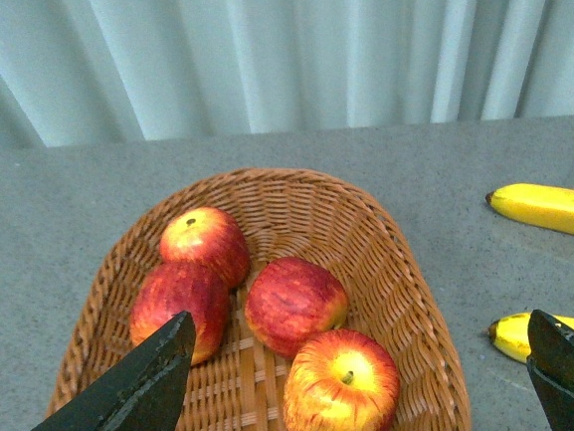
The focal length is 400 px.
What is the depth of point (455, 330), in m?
0.32
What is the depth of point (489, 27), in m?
0.51
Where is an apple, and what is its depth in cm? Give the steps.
Position in the image: (340, 392)
Opposite edges: (287, 380), (394, 416)
Apparent size = √((394 - 287)² + (416 - 380)²) = 113 px
Real size ≈ 6.3 cm
Distance from the camera = focal length × real size / apparent size = 400 × 6.3 / 113 = 22.3 cm
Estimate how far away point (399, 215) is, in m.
0.43
